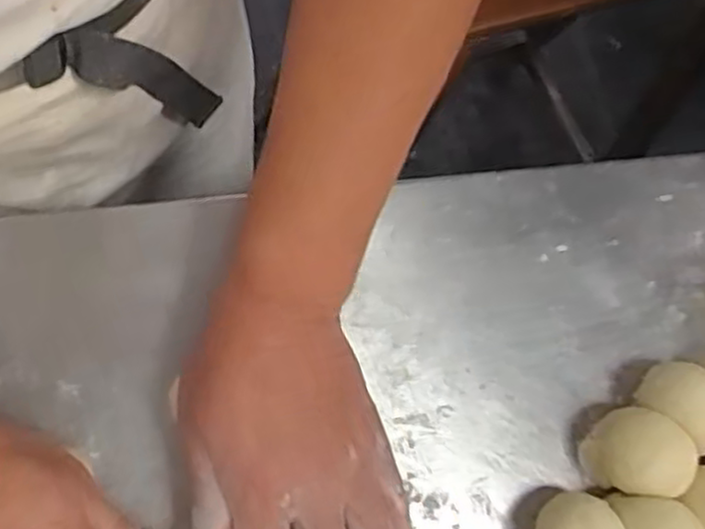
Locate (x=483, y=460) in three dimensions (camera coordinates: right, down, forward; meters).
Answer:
(0.062, 0.098, 0.398)

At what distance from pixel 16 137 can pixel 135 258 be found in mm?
90

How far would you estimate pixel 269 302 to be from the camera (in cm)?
32.3

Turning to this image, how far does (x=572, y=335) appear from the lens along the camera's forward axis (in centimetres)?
43.1

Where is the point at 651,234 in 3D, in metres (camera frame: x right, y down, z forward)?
(0.160, -0.017, 0.460)

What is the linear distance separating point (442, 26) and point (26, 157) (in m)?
0.229

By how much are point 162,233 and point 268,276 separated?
90 mm

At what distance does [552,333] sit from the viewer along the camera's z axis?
43.0cm

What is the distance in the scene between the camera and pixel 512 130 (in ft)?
4.736

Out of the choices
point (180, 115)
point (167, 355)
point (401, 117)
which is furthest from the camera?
point (180, 115)

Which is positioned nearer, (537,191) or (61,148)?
(61,148)

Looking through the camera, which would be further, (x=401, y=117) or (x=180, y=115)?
(x=180, y=115)

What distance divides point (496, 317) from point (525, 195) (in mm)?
73

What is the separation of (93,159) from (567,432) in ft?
0.992

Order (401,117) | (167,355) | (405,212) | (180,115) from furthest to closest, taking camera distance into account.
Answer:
(180,115), (405,212), (167,355), (401,117)

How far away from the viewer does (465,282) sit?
16.82 inches

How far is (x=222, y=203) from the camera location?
383 mm

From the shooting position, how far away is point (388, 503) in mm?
346

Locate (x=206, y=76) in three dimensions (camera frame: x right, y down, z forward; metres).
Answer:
(-0.094, -0.121, 0.464)

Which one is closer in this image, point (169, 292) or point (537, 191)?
point (169, 292)

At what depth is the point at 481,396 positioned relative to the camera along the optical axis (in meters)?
0.409

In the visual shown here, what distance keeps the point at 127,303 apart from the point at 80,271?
30mm

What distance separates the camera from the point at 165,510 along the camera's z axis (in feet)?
1.147
